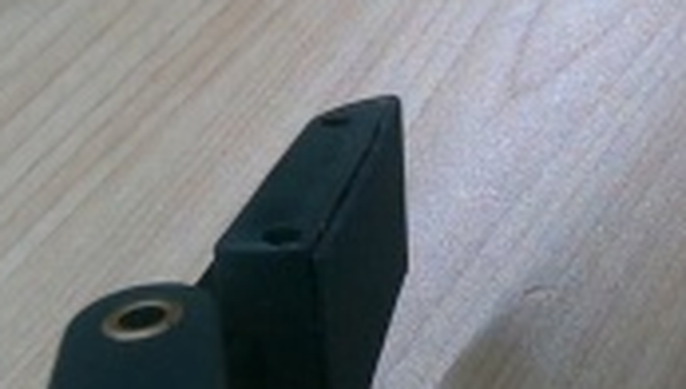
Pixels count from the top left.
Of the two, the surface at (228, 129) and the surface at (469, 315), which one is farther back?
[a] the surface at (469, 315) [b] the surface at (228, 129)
[b] the surface at (228, 129)
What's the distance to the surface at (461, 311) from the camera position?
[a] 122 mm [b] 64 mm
[a] 122 mm
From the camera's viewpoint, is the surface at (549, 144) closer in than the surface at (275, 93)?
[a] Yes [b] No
[a] Yes
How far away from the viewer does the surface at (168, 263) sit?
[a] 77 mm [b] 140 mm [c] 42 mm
[b] 140 mm
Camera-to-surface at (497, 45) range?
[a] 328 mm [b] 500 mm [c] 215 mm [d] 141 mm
[d] 141 mm
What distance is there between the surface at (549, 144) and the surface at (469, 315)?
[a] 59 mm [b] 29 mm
[b] 29 mm
